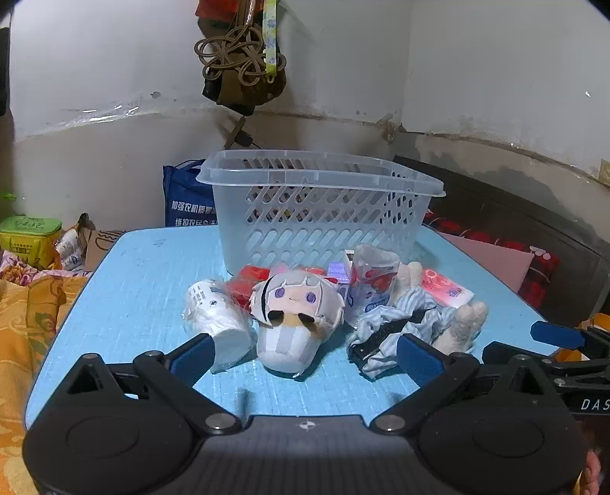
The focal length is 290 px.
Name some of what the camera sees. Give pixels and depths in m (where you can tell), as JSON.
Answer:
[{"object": "grey-haired doll", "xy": [293, 317], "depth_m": 0.200}, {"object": "see-through basket", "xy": [320, 214]}, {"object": "white roll", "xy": [218, 317], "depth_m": 0.195}, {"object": "blue table", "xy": [143, 290], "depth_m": 0.276}]

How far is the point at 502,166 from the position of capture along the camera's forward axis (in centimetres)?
93.3

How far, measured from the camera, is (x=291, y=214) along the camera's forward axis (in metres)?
0.295

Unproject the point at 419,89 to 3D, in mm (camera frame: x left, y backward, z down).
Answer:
(-584, -1243, -838)

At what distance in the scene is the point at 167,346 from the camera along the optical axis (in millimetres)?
210

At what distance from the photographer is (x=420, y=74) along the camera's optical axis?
121.8 cm

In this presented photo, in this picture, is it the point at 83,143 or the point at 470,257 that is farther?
the point at 83,143

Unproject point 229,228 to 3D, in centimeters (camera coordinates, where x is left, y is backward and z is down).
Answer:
(8.0, -29.7, -2.1)

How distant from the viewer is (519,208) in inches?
33.84

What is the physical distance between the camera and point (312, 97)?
3.779ft

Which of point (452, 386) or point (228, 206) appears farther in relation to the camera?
point (228, 206)

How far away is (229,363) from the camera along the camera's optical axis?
0.196 m

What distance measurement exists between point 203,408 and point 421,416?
0.184 ft

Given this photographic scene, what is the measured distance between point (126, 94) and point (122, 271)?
89.2 centimetres

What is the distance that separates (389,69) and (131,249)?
4.793 ft

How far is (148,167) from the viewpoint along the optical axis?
94.9cm

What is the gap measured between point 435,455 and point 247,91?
3.186ft

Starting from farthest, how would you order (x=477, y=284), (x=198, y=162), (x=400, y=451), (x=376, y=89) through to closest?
(x=376, y=89) → (x=198, y=162) → (x=477, y=284) → (x=400, y=451)
